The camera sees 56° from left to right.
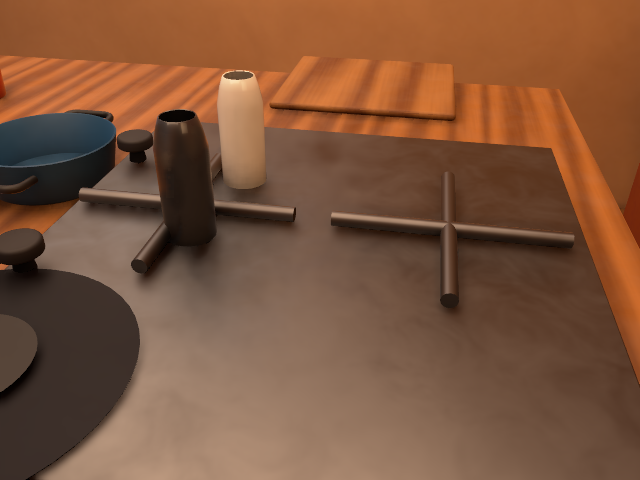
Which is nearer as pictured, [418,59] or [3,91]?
[3,91]

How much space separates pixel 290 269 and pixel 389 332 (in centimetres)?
12.3

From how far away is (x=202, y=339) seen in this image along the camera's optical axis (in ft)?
1.59

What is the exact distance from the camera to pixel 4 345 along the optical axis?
1.518 feet

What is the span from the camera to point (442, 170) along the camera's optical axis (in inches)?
29.68

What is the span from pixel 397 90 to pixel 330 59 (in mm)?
231

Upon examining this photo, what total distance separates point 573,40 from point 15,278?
2.31 metres

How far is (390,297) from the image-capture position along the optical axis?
0.53 m

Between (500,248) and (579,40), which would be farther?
(579,40)

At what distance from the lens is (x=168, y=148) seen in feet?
1.80

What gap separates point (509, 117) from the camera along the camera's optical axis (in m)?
1.03

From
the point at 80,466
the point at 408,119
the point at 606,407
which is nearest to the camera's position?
the point at 80,466

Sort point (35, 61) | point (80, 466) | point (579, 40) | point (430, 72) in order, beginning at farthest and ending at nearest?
point (579, 40) → point (35, 61) → point (430, 72) → point (80, 466)

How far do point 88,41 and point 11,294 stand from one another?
2.44 m

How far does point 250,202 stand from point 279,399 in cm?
29.7

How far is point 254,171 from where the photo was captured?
2.296ft

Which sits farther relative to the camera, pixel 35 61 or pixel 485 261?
pixel 35 61

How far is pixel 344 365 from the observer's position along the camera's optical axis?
0.46m

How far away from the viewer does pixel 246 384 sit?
1.457ft

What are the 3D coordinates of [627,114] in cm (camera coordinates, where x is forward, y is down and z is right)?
(242.7, -50.4, 123.4)

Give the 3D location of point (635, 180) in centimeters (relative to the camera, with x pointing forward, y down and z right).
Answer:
(237.1, -23.3, 123.7)

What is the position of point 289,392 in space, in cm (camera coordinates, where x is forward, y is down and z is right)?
(43.8, 11.0, -2.2)

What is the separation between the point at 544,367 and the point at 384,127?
59.9 centimetres
